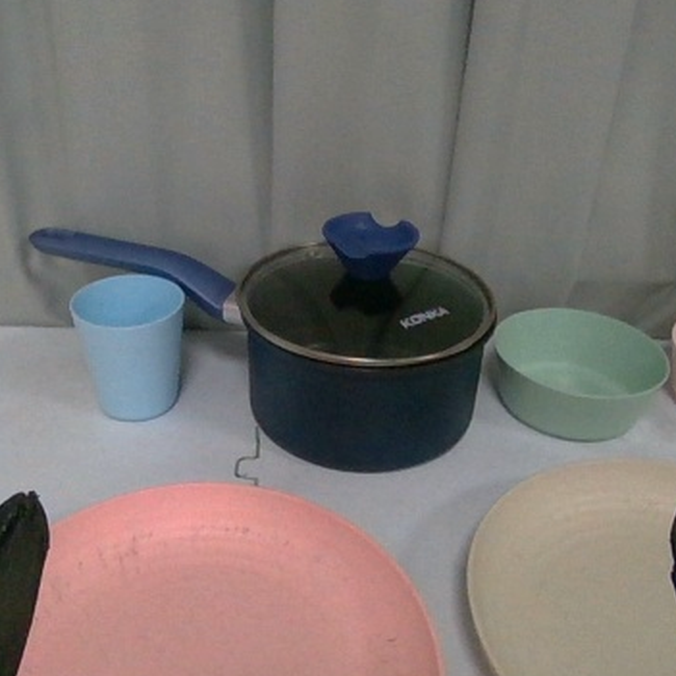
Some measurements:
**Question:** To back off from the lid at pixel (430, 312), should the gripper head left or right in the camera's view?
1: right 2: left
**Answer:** 2: left

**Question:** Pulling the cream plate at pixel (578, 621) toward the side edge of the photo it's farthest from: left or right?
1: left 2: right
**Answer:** 1: left

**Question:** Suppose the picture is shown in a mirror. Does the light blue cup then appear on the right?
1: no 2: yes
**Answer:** 2: yes

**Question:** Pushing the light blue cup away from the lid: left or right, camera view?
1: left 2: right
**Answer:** 1: left

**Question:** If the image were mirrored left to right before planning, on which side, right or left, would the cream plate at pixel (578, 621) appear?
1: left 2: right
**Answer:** 1: left

